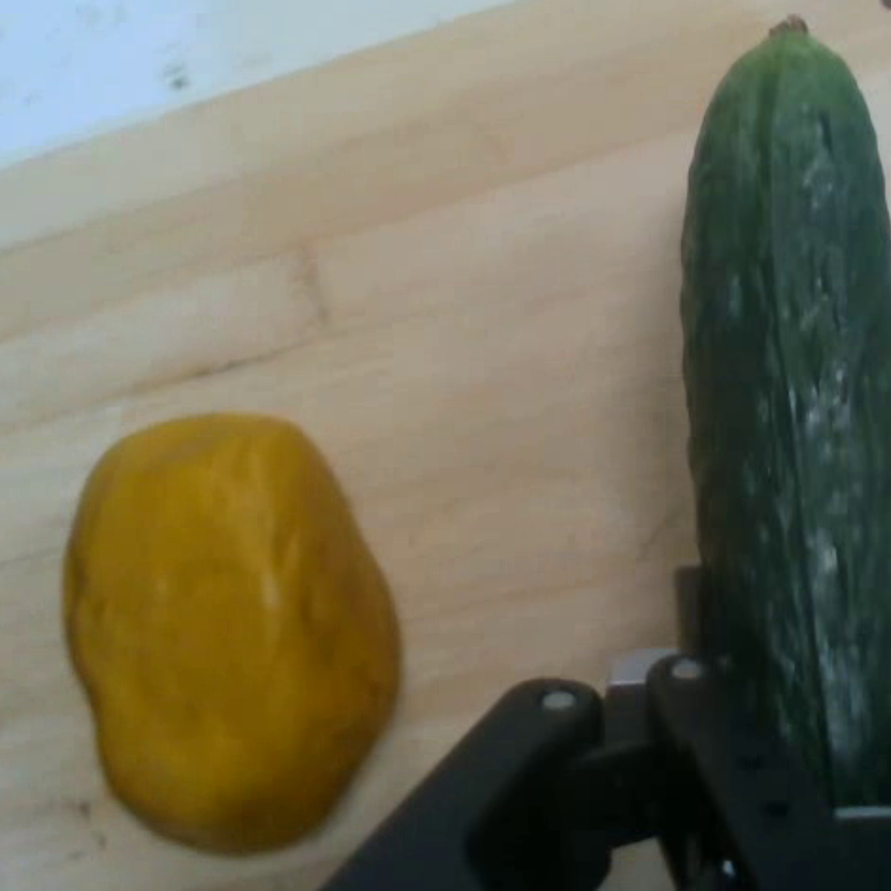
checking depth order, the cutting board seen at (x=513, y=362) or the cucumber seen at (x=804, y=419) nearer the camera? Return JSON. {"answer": "cucumber"}
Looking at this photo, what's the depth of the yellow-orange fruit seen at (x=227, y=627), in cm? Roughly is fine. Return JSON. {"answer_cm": 22}
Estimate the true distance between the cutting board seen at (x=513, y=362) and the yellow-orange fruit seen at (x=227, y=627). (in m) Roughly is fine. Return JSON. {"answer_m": 0.09}
